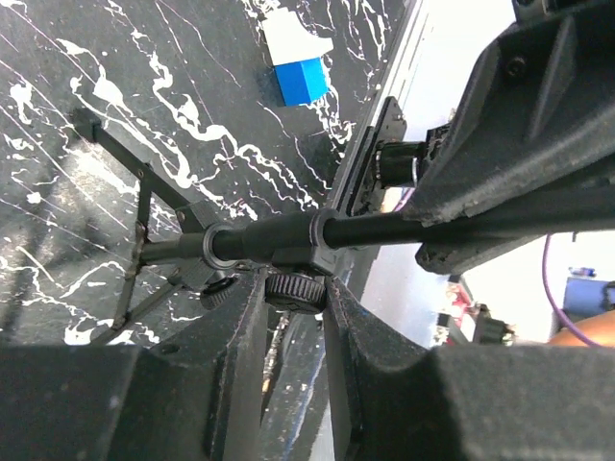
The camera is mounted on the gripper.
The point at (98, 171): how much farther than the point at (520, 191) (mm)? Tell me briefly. It's 148 millimeters deeper.
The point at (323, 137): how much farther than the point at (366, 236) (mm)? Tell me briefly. It's 311 millimeters deeper.
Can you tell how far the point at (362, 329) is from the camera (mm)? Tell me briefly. It's 87 millimeters away.
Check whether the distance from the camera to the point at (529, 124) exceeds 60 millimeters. Yep.
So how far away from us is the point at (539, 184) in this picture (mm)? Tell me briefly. About 91 millimeters.
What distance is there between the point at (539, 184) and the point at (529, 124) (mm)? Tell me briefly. Roughly 20 millimeters.
